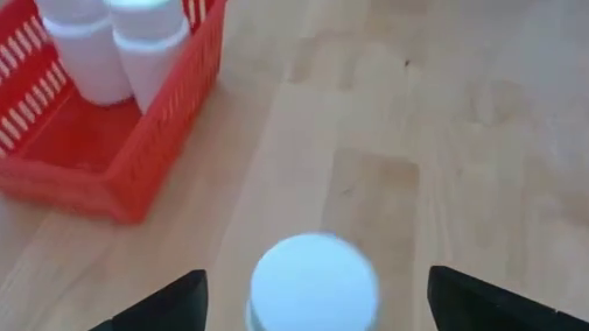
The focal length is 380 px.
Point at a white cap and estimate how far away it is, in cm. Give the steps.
Pixel: (315, 283)
Endpoints: (251, 294), (378, 294)
Apparent size = 378 − 251 = 127 px
True size ≈ 3.4 cm
Distance = focal length × true size ÷ apparent size = 380 × 3.4 ÷ 127 = 10.2 cm
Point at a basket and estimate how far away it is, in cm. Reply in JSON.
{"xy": [1, 120], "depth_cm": 20.3}
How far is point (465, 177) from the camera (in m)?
0.213
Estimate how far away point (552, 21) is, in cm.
29.8
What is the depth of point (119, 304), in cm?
17.2
